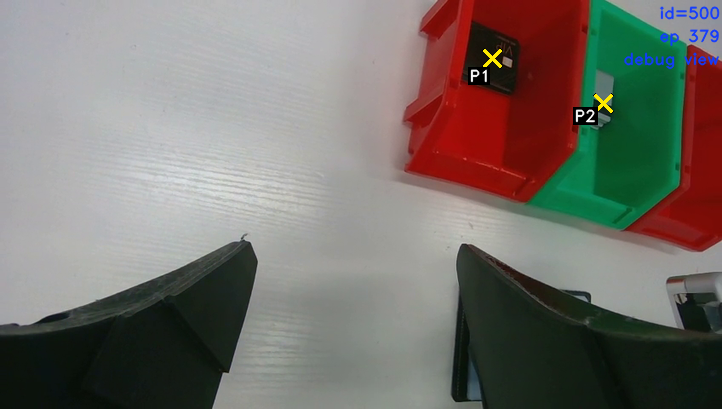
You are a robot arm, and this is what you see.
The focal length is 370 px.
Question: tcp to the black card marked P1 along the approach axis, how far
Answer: 0.256 m

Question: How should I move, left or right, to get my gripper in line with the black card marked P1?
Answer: Right

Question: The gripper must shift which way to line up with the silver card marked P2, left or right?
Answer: Right

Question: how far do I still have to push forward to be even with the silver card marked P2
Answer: 0.254 m

